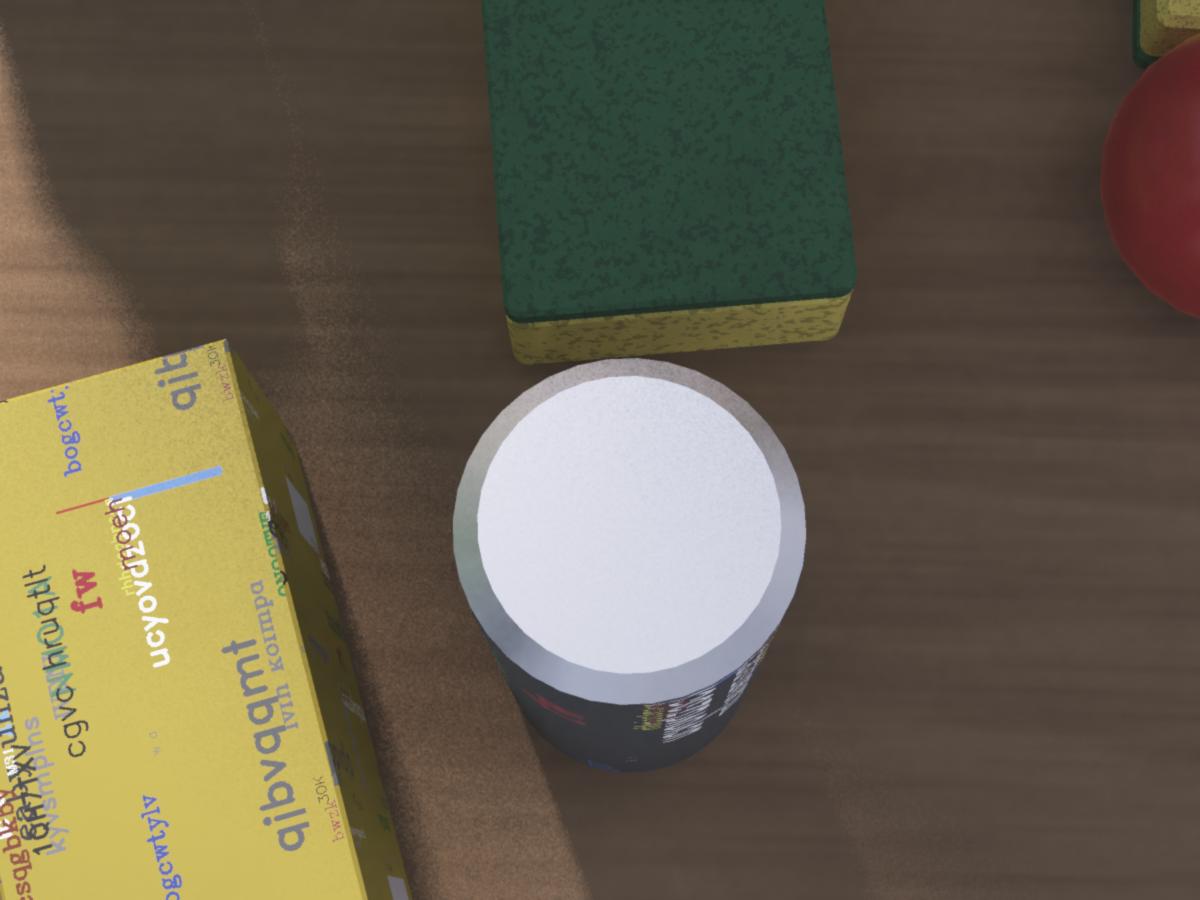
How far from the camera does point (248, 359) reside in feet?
1.414

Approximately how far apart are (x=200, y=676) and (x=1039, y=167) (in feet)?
0.736

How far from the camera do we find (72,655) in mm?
340

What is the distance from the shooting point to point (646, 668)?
0.279 meters

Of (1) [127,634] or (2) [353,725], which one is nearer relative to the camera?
(1) [127,634]

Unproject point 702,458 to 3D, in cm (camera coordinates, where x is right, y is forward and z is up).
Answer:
(1.5, 28.6, -0.1)

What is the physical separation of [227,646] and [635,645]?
94 millimetres

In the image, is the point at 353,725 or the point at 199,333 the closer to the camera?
the point at 353,725

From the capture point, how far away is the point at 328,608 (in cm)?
39.8

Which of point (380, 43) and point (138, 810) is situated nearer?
point (138, 810)

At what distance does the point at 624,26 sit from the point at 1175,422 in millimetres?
149

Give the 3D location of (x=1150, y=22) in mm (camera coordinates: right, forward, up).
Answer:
(123, 429, 96)

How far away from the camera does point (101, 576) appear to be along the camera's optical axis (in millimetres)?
344

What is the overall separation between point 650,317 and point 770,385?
0.040 metres

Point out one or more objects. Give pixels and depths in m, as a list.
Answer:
- can [629,556]: 0.283 m

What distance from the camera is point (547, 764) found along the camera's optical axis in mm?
408

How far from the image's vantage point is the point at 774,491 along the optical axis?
0.934 feet

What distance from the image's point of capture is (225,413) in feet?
1.151
